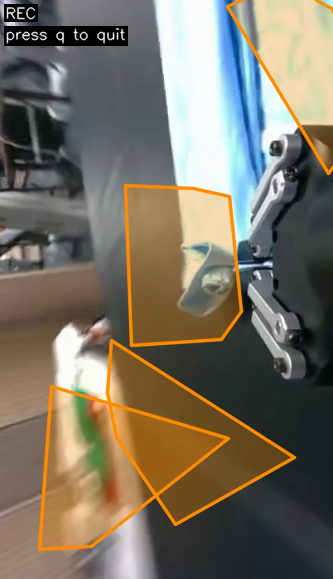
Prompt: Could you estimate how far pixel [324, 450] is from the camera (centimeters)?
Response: Around 22.5cm

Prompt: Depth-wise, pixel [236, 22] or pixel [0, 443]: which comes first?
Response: Pixel [236, 22]

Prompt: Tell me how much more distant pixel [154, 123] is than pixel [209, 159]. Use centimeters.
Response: Around 8.7cm

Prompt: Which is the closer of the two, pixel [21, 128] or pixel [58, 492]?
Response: Pixel [58, 492]

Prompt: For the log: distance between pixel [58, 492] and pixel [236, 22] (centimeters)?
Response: Around 211.7cm

